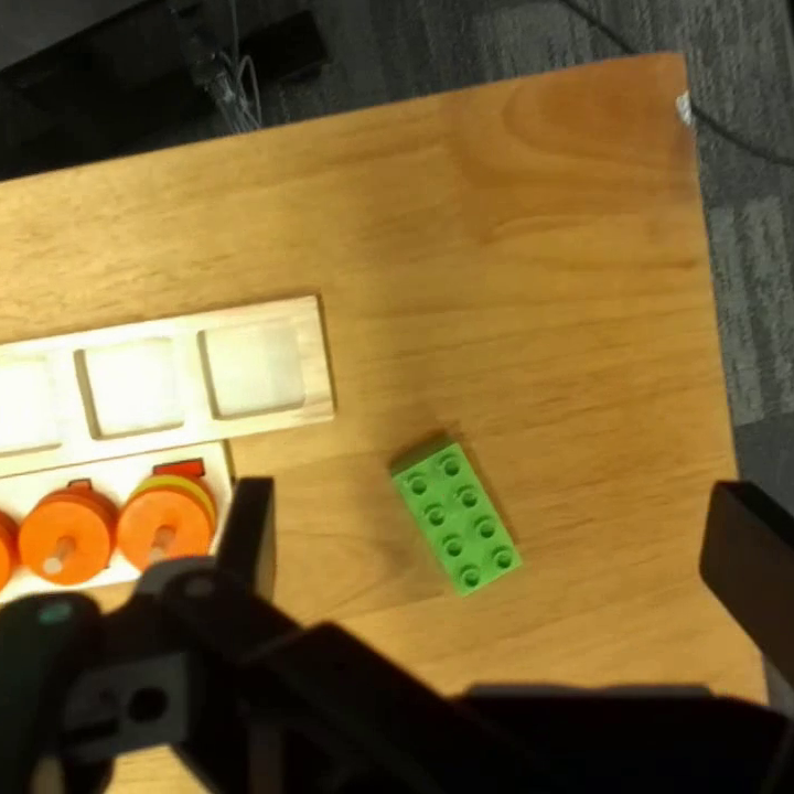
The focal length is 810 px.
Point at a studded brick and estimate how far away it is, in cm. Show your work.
Pixel: (455, 517)
Endpoints: (419, 449), (492, 581)
Span in the image = √((492 - 419)² + (581 - 449)²) = 151 px
Actual span ≈ 6.7 cm
Distance from the camera = focal length × actual span / span in the image = 810 × 6.7 / 151 = 35.9 cm
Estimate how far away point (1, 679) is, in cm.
9.5
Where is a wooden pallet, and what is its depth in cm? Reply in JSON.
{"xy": [130, 385], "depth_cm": 34.1}
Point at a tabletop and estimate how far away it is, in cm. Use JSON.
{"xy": [569, 243], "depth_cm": 35.2}
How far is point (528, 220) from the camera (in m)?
0.349
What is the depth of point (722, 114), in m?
1.232
